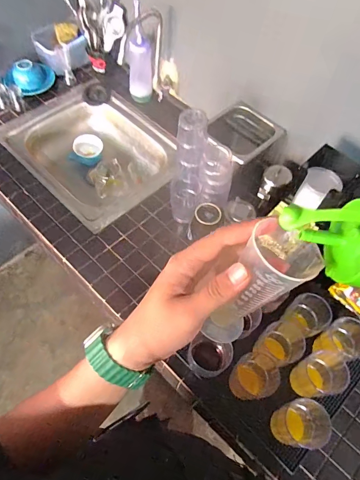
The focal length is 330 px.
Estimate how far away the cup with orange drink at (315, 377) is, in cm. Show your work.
Endpoints: (289, 377), (350, 377)
Physical size ≈ 11.9 cm
Size in pixels = 350 − 289 = 61 px
Distance = focal length × physical size / size in pixels = 330 × 11.9 / 61 = 64.4 cm
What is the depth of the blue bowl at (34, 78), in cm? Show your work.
Endpoints: (6, 78), (56, 78)
Physical size ≈ 16.2 cm
Size in pixels = 56 − 6 = 50 px
Distance = focal length × physical size / size in pixels = 330 × 16.2 / 50 = 106.9 cm
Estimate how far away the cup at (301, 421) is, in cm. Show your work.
Endpoints: (269, 424), (332, 424)
Physical size ≈ 11.7 cm
Size in pixels = 332 − 269 = 63 px
Distance = focal length × physical size / size in pixels = 330 × 11.7 / 63 = 61.3 cm
